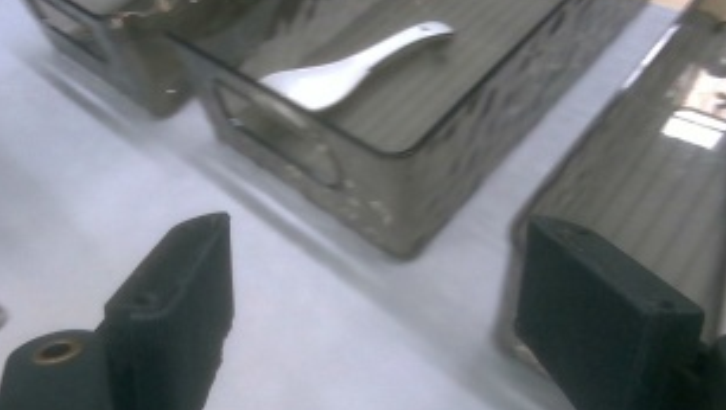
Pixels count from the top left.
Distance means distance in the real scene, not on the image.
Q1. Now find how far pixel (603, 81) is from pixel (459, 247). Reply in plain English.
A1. Measured in 3D, the distance from pixel (459, 247) to pixel (603, 81) is 0.140 m.

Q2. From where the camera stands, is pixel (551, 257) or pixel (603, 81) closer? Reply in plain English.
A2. Depth-wise, of pixel (551, 257) and pixel (603, 81), the nearer is pixel (551, 257).

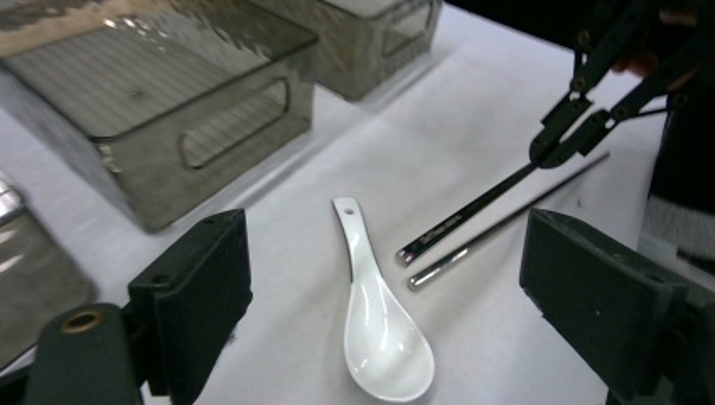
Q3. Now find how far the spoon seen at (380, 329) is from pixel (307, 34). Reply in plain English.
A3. Measured in 3D, the distance from pixel (307, 34) to the spoon seen at (380, 329) is 0.196 m.

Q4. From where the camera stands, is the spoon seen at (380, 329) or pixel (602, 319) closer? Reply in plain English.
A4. Depth-wise, of the spoon seen at (380, 329) and pixel (602, 319), the nearer is pixel (602, 319).

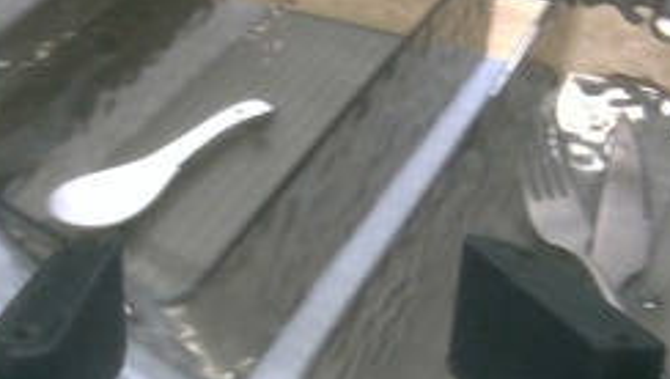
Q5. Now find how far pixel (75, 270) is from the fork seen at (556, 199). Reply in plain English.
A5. Measured in 3D, the distance from the fork seen at (556, 199) to pixel (75, 270) is 0.253 m.

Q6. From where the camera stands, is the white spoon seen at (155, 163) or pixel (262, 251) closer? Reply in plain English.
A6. Depth-wise, of the white spoon seen at (155, 163) and pixel (262, 251), the nearer is pixel (262, 251).

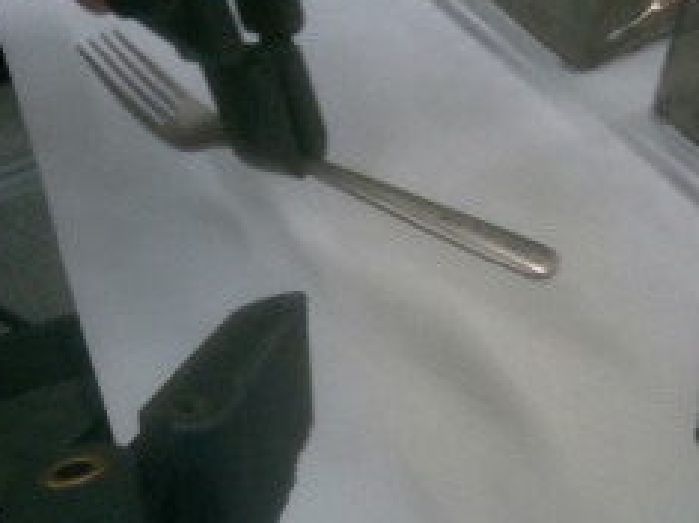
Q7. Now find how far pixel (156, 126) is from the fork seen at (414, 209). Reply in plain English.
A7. Measured in 3D, the distance from the fork seen at (414, 209) to pixel (156, 126) is 0.107 m.

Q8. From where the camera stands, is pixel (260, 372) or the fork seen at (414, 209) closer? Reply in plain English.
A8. Depth-wise, of pixel (260, 372) and the fork seen at (414, 209), the nearer is pixel (260, 372).

